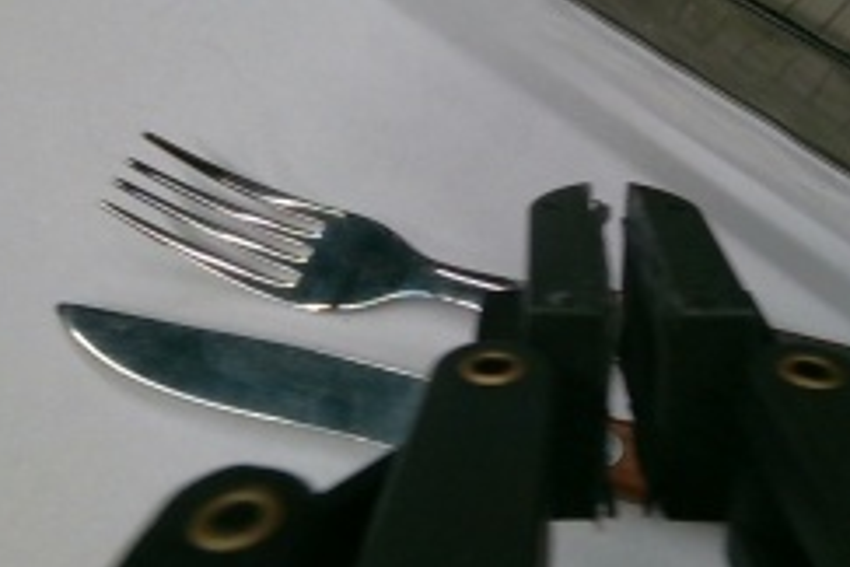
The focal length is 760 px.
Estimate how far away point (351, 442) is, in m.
0.146
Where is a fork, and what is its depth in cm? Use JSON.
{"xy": [316, 257], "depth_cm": 16.7}
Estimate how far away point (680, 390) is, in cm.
7.3
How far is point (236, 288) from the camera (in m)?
0.165
